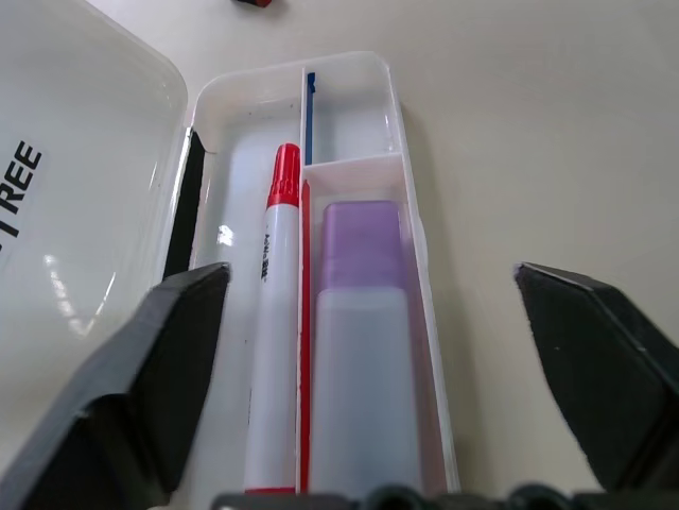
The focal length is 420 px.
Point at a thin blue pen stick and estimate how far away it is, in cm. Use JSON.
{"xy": [310, 121], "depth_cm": 17.6}
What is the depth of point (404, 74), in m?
0.192
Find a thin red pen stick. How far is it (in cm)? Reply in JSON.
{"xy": [305, 340], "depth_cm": 12.6}
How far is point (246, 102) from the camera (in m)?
0.193
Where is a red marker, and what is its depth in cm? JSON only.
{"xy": [274, 320], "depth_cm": 13.2}
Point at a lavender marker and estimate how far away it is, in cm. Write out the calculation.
Position in the image: (361, 352)
Edges: (315, 346), (411, 349)
Apparent span = √((411 - 315)² + (349 - 346)²) = 96 px
Actual span ≈ 2.7 cm
Depth = focal length · actual span / apparent span = 420 · 2.7 / 96 = 11.8 cm
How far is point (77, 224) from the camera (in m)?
0.131
